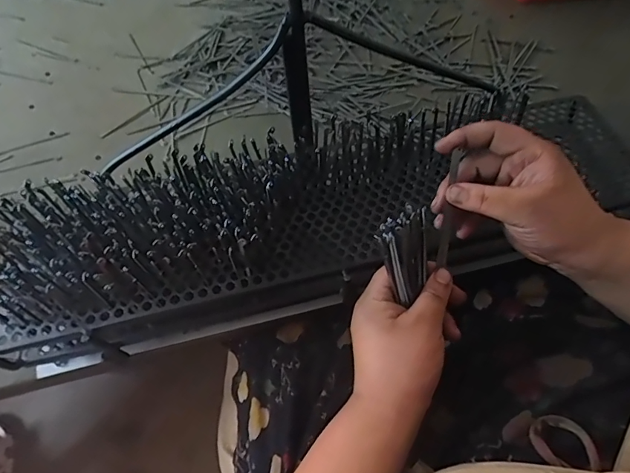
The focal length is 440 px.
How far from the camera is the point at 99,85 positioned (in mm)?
625

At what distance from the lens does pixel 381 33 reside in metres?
0.642

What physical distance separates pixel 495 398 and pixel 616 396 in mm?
83

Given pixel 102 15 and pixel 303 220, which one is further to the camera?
pixel 102 15

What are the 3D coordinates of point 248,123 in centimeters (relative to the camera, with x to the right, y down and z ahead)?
(-8.6, -14.6, 56.8)

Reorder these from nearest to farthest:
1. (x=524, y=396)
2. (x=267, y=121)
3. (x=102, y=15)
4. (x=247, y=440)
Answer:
(x=524, y=396)
(x=247, y=440)
(x=267, y=121)
(x=102, y=15)

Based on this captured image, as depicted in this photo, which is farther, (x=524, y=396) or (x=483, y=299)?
(x=483, y=299)

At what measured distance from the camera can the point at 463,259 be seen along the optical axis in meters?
0.422

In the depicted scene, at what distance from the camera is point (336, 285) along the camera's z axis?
1.329ft

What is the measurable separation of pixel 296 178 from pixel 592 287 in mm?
271

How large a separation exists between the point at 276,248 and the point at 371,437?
0.583ft

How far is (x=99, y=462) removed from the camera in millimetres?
885

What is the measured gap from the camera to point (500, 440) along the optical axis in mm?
304

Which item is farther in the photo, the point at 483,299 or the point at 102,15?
the point at 102,15

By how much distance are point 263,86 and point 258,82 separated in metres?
0.012

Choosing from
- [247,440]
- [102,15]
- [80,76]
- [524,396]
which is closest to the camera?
[524,396]

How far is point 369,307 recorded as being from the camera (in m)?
0.319

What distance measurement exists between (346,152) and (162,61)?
36.9 centimetres

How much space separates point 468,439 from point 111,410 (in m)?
0.830

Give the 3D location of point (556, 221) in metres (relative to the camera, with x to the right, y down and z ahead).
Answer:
(0.173, -0.011, 0.307)

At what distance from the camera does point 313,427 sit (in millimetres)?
397

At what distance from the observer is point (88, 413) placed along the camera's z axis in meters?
0.909

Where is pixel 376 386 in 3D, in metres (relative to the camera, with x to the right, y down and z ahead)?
(0.042, 0.103, 0.298)
